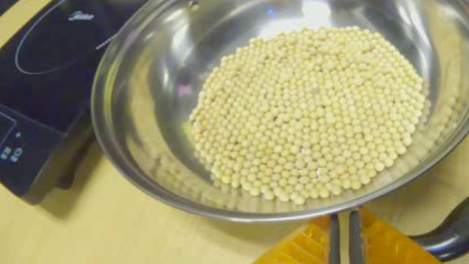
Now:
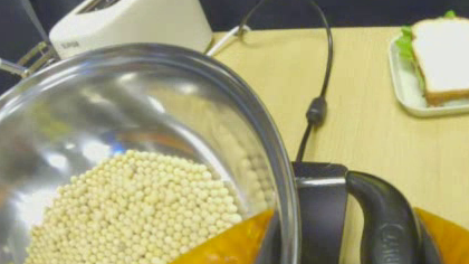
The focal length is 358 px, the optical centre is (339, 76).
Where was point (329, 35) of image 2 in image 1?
out of view
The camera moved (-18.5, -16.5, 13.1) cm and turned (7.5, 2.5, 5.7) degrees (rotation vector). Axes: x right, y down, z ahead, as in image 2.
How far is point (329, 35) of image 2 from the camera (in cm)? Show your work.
In image 1: out of view, so can't triangulate
Depth ~ 51.3 cm
